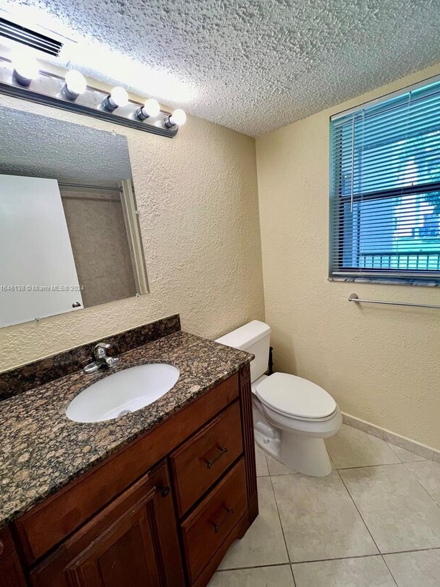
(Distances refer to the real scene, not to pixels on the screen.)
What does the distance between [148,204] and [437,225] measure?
4.86ft

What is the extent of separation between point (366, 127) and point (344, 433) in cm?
193

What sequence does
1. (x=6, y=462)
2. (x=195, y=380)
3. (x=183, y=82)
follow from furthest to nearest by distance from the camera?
(x=183, y=82) > (x=195, y=380) > (x=6, y=462)

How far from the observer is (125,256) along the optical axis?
3.92 ft

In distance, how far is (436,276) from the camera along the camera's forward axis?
1.30 metres

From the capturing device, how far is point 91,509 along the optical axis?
0.64 m

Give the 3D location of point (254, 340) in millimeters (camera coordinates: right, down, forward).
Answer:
(224, 305, 1624)

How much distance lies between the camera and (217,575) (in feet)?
3.52

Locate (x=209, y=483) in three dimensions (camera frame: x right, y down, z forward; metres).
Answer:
(-0.04, 0.73, 0.97)

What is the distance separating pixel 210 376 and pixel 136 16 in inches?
48.1

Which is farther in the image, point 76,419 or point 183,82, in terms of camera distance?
point 183,82

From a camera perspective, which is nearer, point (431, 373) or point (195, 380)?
point (195, 380)

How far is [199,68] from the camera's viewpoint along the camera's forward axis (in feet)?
3.37

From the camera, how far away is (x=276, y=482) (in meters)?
1.45

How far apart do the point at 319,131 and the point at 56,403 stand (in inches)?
75.3

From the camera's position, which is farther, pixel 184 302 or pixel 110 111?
pixel 184 302

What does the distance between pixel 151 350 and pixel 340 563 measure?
1210 mm

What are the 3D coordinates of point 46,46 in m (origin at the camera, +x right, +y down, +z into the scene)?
(-0.60, -0.86, 0.84)

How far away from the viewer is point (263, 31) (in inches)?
34.0

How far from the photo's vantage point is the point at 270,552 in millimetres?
1136

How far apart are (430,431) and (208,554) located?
1381 mm

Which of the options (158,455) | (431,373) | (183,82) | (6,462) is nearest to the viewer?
(6,462)

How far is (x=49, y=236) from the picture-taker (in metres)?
0.98
